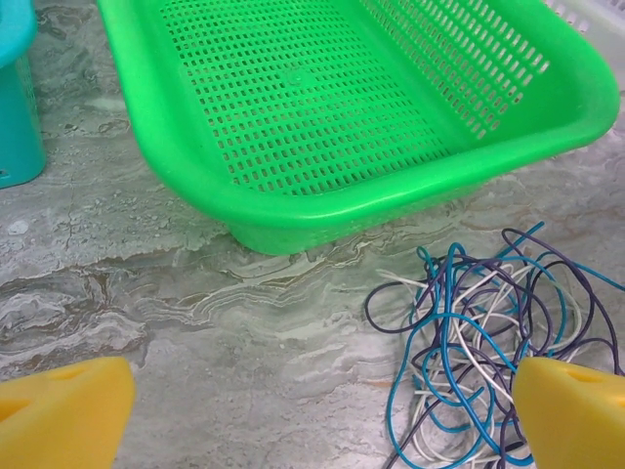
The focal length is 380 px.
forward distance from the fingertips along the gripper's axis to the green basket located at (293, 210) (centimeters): 6.2
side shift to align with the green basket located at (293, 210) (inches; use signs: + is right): -0.4
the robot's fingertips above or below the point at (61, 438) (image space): above
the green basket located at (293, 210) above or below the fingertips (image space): above
